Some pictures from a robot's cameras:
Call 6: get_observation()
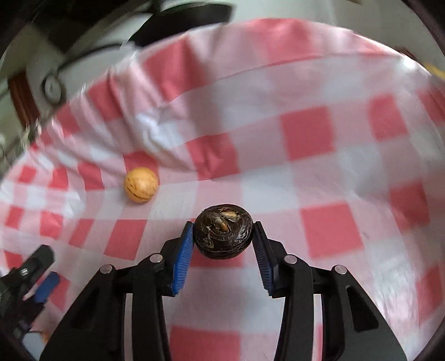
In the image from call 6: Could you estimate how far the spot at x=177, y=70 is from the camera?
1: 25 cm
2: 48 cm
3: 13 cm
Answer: 3
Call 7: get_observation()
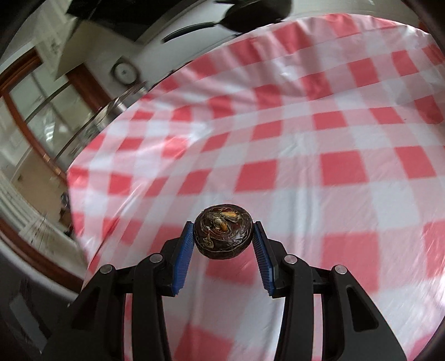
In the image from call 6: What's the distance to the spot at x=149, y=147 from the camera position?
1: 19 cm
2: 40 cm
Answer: 1
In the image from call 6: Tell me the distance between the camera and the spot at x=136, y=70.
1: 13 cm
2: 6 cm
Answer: 1
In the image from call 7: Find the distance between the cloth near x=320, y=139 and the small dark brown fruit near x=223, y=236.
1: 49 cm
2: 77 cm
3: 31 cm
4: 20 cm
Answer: 4
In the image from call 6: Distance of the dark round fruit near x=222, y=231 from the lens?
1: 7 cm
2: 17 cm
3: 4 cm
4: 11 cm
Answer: 4
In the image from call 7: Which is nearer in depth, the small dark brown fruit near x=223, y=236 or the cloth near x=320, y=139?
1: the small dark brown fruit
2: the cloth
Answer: 1
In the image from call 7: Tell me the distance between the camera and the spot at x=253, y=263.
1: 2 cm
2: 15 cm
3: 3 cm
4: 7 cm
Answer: 2
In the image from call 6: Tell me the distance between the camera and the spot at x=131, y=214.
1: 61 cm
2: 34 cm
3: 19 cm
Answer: 3
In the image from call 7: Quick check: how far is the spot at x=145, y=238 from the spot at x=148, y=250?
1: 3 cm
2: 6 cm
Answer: 1
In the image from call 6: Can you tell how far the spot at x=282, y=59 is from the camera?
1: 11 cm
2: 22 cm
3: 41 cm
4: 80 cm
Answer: 1
